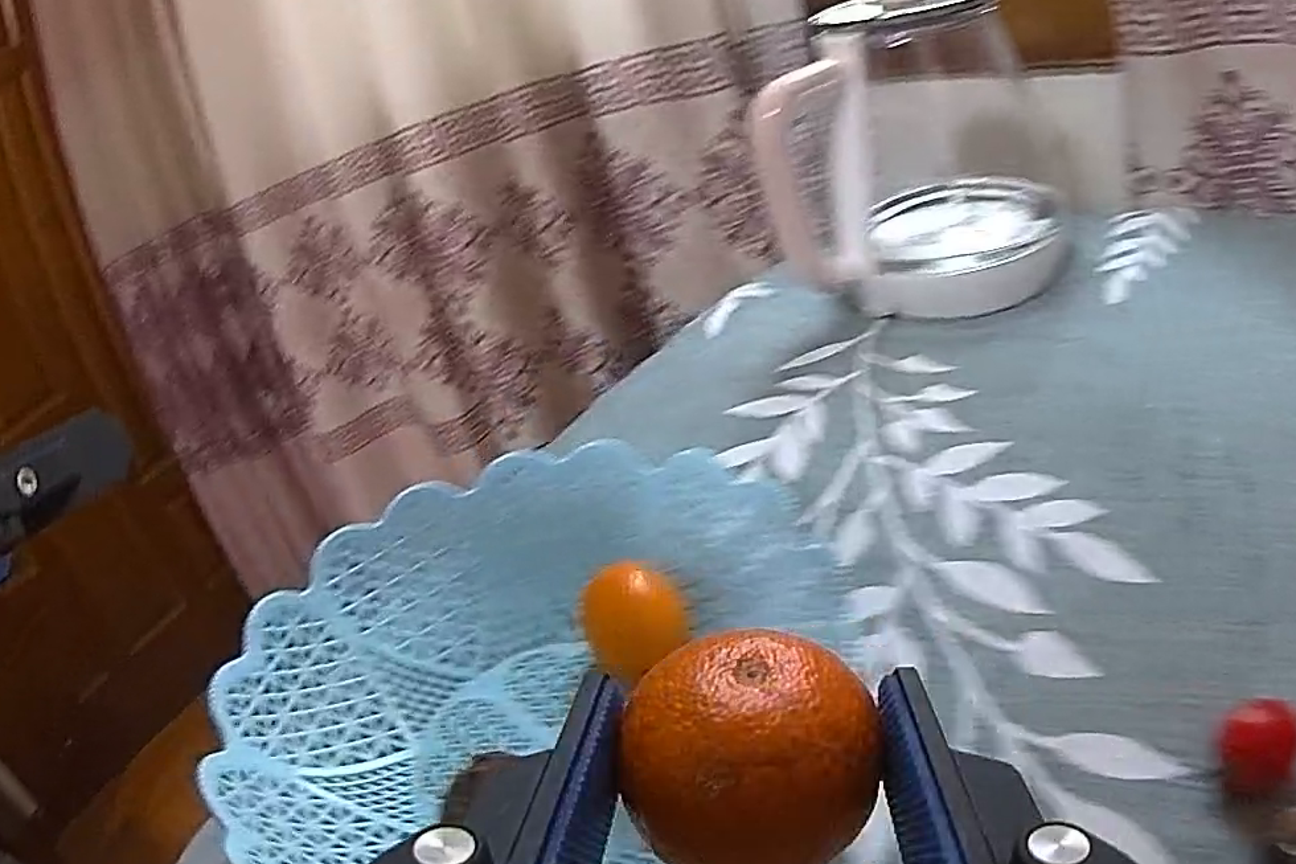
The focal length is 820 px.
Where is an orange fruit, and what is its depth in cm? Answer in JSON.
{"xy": [754, 736], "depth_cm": 10.2}
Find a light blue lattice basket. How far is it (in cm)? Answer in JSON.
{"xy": [430, 641], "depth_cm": 30.2}
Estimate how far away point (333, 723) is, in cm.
26.0
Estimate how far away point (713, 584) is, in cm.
29.3
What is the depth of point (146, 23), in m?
0.940
